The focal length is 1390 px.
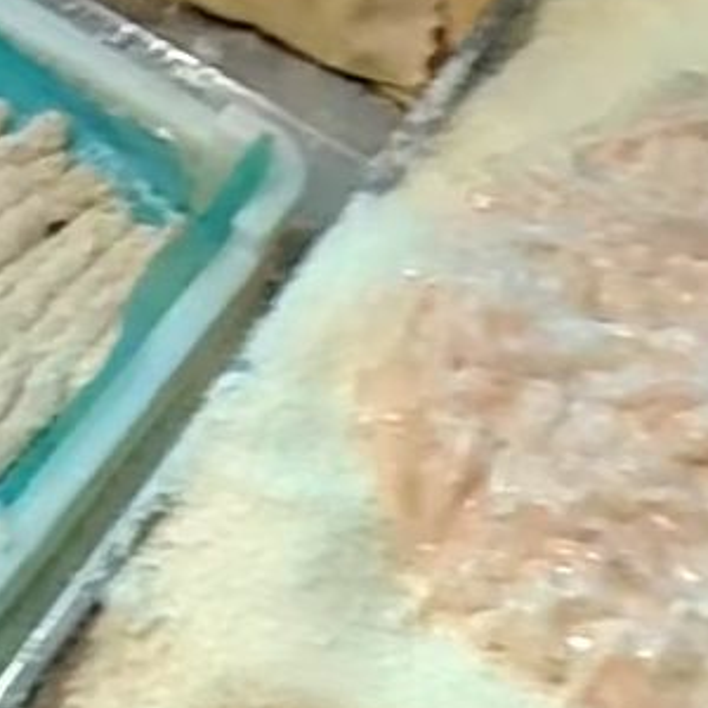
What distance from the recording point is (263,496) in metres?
0.466

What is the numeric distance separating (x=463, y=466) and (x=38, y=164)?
0.249 m

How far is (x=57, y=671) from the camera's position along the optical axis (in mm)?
451

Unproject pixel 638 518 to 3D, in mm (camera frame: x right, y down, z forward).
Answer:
(95, 55, 460)

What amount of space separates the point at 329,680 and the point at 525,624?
0.068 meters

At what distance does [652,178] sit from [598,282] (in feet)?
0.175

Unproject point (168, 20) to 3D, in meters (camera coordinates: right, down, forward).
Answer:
(-0.090, -0.161, 0.682)

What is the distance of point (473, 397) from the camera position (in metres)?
0.483

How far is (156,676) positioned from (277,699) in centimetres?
4.0

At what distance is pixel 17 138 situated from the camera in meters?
0.610

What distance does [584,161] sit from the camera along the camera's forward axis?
1.731 ft

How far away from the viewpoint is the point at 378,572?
475 mm

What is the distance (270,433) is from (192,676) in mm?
89

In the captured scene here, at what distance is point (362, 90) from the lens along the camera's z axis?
0.673 meters

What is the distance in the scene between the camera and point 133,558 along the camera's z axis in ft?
1.513

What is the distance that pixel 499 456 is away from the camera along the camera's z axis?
1.538 ft

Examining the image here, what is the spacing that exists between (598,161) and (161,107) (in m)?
0.187

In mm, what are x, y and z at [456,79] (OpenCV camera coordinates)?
(42, -113, 577)
